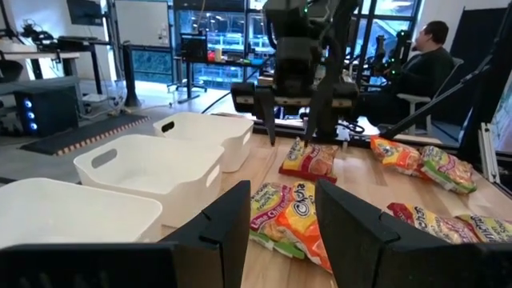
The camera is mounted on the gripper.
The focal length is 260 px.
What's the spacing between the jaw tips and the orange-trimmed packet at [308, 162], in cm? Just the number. 43.1
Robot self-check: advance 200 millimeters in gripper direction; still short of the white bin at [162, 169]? yes
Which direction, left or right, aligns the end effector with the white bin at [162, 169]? left
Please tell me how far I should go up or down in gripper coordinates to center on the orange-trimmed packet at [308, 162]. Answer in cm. down 15.7
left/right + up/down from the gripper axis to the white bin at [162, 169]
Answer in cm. left 19.2, down 15.1
